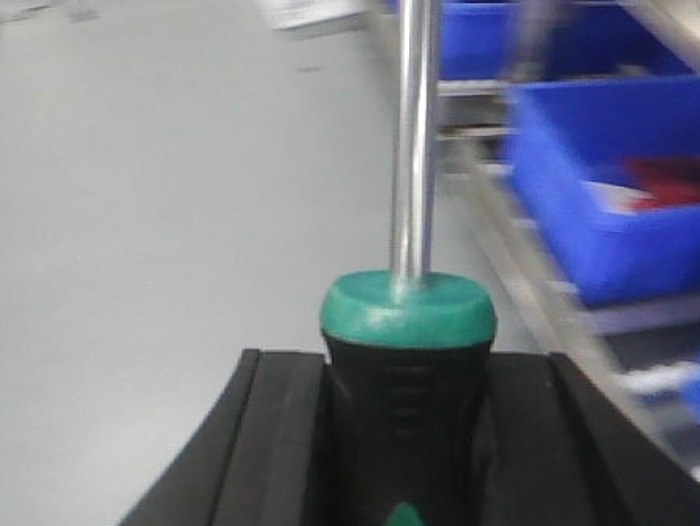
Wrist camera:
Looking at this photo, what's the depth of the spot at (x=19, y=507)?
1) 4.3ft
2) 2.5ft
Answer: 1
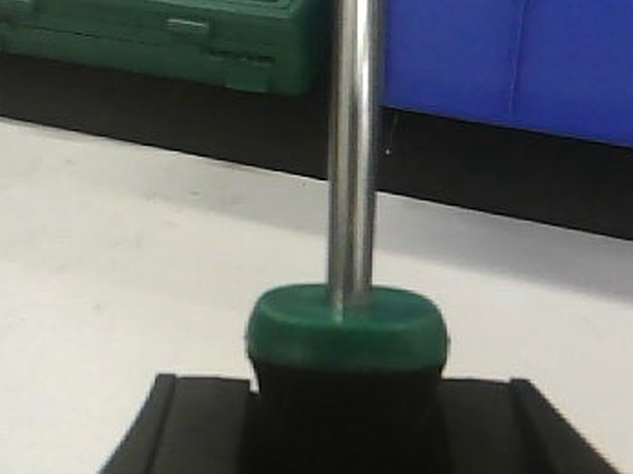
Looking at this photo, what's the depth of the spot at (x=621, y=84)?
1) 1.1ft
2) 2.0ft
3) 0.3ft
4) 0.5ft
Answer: 2
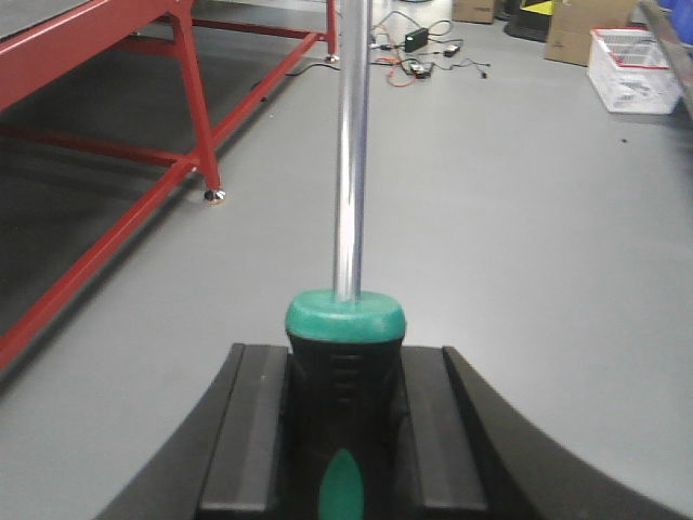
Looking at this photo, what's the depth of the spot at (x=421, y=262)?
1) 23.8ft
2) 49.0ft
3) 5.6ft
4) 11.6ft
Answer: 3
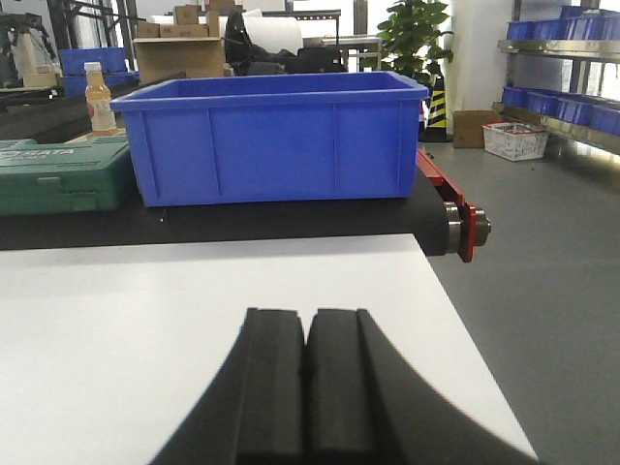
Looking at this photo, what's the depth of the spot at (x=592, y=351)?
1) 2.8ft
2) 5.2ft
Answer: 2
